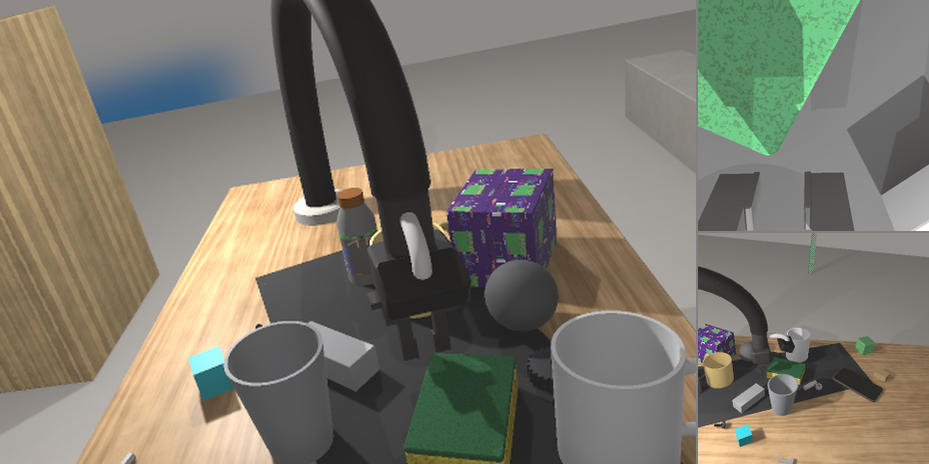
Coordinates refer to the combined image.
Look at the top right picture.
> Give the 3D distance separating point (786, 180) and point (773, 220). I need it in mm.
Approx. 23mm
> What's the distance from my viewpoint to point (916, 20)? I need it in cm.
Approx. 12.6cm
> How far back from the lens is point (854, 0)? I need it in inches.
Approx. 3.6in
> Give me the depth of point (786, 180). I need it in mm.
Approx. 149mm
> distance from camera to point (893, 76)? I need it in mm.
Approx. 134mm
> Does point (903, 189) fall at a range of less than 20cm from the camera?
Yes
